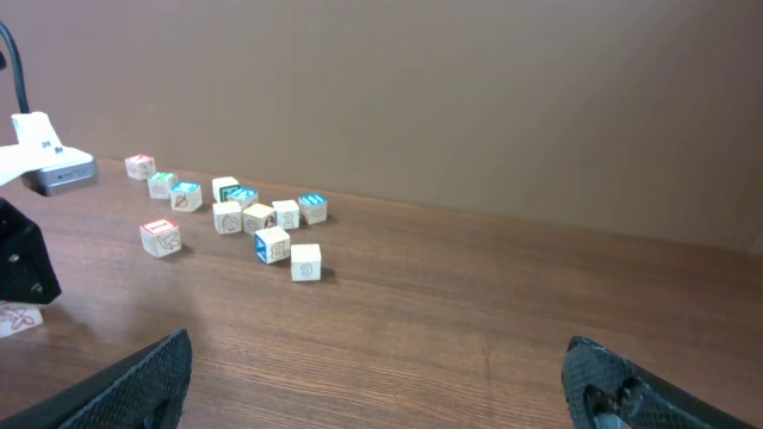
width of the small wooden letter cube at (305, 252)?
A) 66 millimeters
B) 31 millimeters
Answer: B
